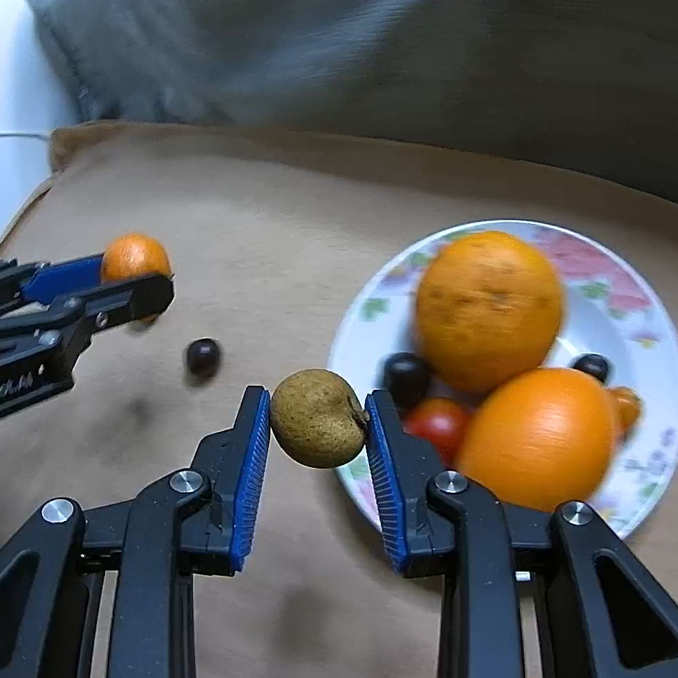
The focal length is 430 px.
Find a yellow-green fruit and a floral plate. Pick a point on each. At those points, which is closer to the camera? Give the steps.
Yellow-green fruit: pixel (318, 419), depth ≈ 11.1 cm
Floral plate: pixel (614, 316), depth ≈ 18.3 cm
Compare the depths: 11.1 < 18.3
Closer to the camera: yellow-green fruit
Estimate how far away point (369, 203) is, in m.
0.28
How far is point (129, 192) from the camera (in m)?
0.37
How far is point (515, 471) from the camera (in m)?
0.13
